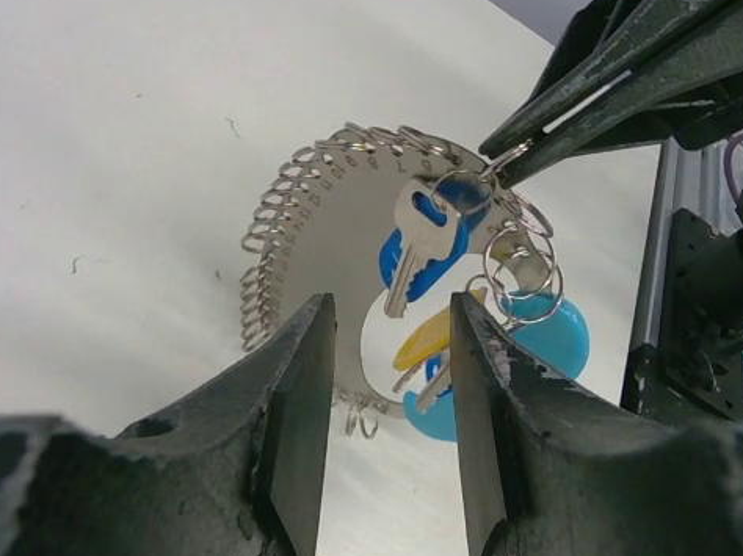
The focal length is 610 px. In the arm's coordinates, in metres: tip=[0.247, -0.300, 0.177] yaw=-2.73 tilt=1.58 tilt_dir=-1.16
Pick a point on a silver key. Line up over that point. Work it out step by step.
Silver key: at (427, 241)
Spot straight below the gripper: (247, 497)
Gap right in the picture ≈ 0.016 m
Gap up in the picture ≈ 0.031 m
Picture right, in the arm's axes = (cos(yaw), sin(yaw)) = (cos(-2.73), sin(-2.73)) = (-0.916, -0.400)
Picture up, in the arm's axes = (-sin(yaw), cos(yaw)) = (0.400, -0.916)
Move = gap right × picture right + gap up × picture up = 0.016 × (-0.916, -0.400) + 0.031 × (0.400, -0.916) = (-0.002, -0.035) m
New position = tip + move = (0.247, -0.300) + (-0.002, -0.035) = (0.245, -0.335) m
Distance to move = √((-0.002)² + (-0.035)²) = 0.035 m
Lined up before moving (within 0.02 m)? 0.035 ≥ 0.02, so no
